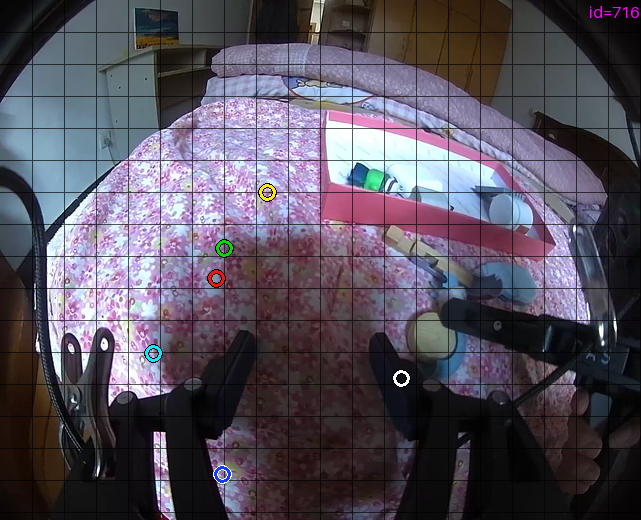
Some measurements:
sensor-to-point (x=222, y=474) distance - 8.5 cm
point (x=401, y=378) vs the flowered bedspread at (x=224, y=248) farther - the flowered bedspread at (x=224, y=248)
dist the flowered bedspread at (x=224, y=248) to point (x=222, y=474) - 12.9 cm
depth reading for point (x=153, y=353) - 10.2 cm
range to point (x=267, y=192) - 16.6 cm
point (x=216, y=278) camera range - 13.4 cm
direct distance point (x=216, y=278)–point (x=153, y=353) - 5.6 cm
